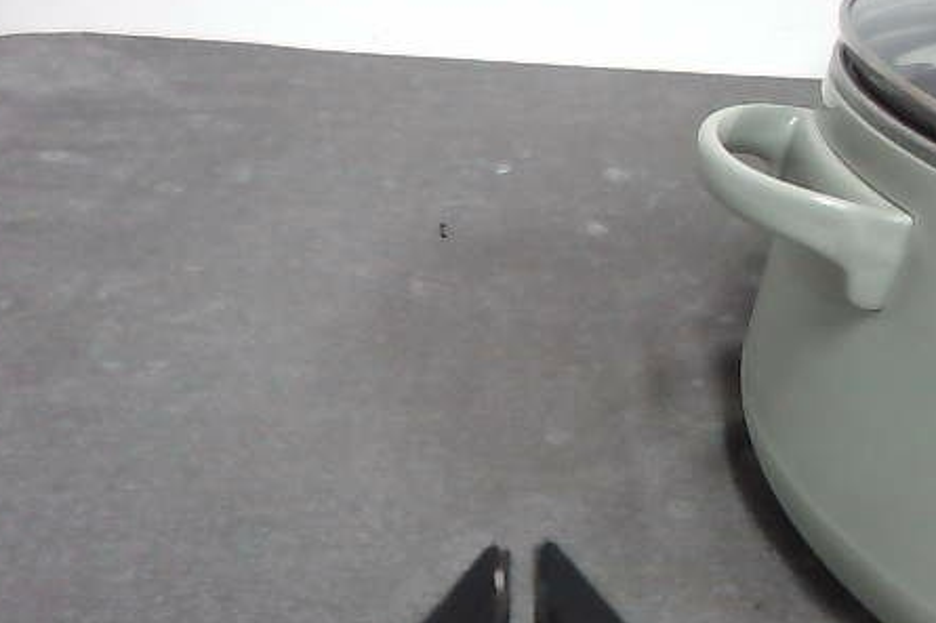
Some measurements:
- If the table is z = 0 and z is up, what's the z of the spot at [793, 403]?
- roughly 6.0 cm
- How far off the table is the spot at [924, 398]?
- roughly 8.8 cm
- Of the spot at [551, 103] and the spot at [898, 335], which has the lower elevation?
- the spot at [551, 103]
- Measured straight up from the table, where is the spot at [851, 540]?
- roughly 3.7 cm
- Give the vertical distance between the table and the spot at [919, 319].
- roughly 10.5 cm
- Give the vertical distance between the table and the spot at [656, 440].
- roughly 0.0 cm
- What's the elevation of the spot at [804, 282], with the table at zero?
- roughly 9.1 cm
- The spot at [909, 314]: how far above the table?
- roughly 10.5 cm
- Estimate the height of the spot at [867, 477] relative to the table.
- roughly 5.8 cm
